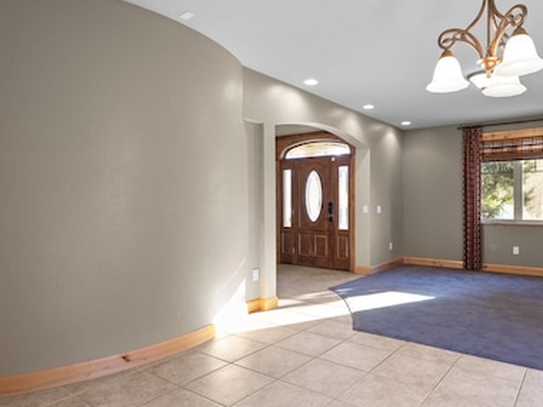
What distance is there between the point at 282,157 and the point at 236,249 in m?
3.98

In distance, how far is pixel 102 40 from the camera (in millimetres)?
3104

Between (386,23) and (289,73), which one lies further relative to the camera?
(289,73)

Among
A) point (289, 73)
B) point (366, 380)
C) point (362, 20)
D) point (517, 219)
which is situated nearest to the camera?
point (366, 380)

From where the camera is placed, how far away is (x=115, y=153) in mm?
3132

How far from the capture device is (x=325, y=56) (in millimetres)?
4100

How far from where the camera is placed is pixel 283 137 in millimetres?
7575

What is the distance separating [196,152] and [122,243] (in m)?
1.03

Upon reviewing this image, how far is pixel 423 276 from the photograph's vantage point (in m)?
6.46

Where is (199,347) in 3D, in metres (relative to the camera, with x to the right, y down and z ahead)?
(-0.63, 1.29, 3.55)

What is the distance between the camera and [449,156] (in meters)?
7.27

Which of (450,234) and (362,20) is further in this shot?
(450,234)

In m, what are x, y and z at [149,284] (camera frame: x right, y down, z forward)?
(-0.98, 0.67, 3.29)

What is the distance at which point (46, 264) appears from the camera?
2.87m

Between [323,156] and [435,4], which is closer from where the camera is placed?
[435,4]

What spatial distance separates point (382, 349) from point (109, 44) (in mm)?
3290

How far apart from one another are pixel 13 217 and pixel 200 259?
1449 millimetres

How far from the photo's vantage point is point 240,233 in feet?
14.1

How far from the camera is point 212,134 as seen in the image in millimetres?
3801

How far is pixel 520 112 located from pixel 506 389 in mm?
5130

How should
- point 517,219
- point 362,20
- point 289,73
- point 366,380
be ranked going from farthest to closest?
point 517,219, point 289,73, point 362,20, point 366,380

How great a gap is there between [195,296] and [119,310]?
0.69 meters

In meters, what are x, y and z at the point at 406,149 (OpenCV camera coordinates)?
(2.79, -1.11, 7.87)
